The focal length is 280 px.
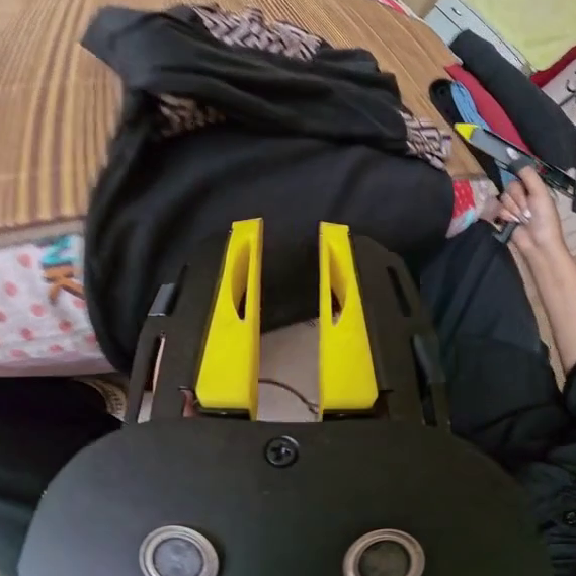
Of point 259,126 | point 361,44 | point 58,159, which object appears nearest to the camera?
point 58,159

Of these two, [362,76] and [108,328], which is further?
[362,76]

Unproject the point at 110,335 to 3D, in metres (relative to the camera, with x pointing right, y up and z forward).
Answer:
(-0.157, -0.048, 0.231)

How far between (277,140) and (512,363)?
52.6cm

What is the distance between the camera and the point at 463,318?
0.494 meters

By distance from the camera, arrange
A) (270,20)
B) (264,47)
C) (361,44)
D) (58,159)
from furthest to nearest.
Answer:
(361,44) > (270,20) > (264,47) > (58,159)

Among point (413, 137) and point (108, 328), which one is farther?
point (413, 137)

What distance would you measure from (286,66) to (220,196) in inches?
10.93

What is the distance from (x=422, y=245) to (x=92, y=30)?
59.4 cm

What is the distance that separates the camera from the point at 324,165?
0.331 metres

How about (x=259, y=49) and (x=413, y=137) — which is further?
(x=413, y=137)

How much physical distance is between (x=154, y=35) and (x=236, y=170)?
16.0 cm

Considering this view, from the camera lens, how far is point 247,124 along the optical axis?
273mm

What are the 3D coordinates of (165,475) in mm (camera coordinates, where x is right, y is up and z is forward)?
(-24, -38, 49)

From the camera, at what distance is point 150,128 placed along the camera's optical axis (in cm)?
21.4

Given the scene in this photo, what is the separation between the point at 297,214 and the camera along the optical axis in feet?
1.015

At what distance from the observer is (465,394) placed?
0.421 meters

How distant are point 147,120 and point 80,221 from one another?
0.107 meters

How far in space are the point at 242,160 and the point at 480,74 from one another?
768mm

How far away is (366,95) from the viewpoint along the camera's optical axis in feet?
1.178

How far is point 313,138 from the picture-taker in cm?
32.5

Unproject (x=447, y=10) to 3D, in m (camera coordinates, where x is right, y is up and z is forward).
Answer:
(1.550, 2.520, 1.576)

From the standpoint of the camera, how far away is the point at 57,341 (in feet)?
0.680
